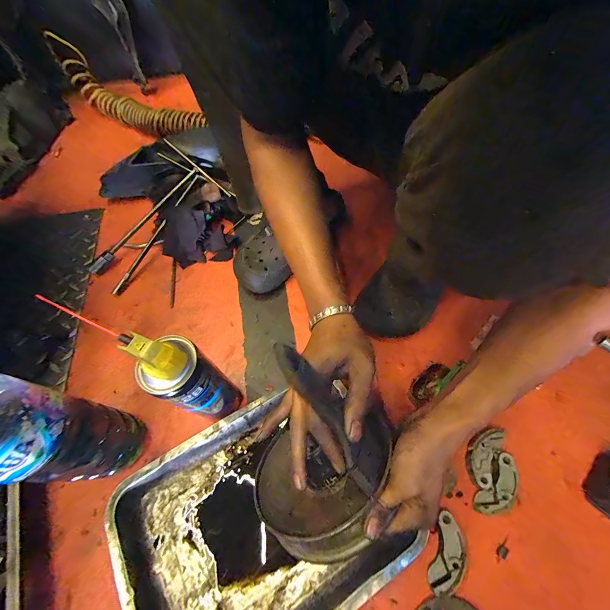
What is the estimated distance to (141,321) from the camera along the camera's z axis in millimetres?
543

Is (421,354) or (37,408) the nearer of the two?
(37,408)

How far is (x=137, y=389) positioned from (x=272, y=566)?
1.044 ft

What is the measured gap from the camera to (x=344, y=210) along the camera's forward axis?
0.633m

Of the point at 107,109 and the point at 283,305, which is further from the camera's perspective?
the point at 107,109

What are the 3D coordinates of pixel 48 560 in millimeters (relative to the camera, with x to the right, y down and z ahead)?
(-319, 318, 361)

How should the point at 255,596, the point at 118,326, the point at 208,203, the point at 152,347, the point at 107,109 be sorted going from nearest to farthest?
the point at 152,347
the point at 255,596
the point at 118,326
the point at 208,203
the point at 107,109

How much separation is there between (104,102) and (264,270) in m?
0.792

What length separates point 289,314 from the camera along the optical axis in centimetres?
54.0

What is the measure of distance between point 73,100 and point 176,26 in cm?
76.6

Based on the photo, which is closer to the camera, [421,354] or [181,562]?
[181,562]

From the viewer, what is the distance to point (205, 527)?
0.383 metres

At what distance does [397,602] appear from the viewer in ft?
1.135

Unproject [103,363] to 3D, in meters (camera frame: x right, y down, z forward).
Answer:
(-0.335, 0.098, 0.482)

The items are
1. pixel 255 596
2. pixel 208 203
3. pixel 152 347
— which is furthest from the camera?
pixel 208 203

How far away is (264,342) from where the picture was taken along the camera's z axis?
0.518m

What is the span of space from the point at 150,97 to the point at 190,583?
1.204m

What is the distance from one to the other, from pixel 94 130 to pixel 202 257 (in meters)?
0.629

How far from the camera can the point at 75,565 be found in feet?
1.210

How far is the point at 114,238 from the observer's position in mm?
665

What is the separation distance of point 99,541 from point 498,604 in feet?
1.716

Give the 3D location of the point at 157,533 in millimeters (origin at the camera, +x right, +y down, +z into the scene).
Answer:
(-191, 296, 376)

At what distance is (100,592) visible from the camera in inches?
14.29
